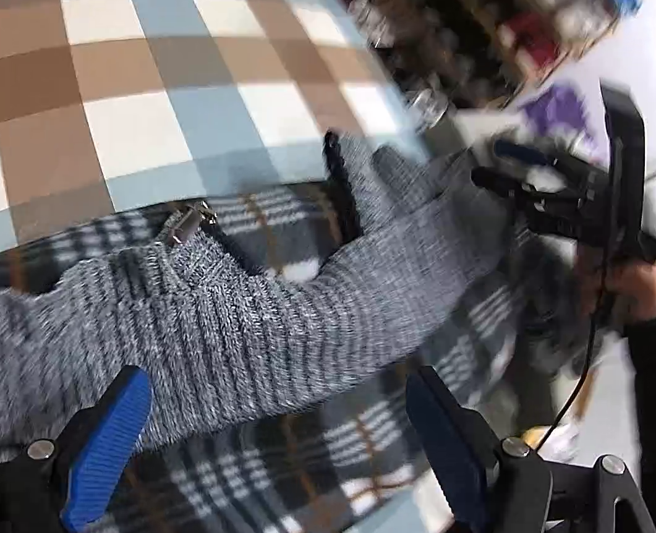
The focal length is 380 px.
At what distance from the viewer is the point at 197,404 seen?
0.17 metres

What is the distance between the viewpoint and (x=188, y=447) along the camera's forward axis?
177 mm

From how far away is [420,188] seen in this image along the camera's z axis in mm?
293

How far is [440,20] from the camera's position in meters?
1.10

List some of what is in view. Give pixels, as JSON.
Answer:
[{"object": "small metal zip puller", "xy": [187, 224]}]

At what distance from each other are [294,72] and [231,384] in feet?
0.88

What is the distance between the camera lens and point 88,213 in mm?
186

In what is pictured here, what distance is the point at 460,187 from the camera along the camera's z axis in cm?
32.0

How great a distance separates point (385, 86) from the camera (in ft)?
1.29

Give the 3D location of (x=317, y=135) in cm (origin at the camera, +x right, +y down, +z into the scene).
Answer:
(-0.7, -10.7, 30.2)

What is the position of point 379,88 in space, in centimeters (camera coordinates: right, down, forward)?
(6.0, -19.1, 38.2)

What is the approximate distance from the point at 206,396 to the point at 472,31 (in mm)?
1327

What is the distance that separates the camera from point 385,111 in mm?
373
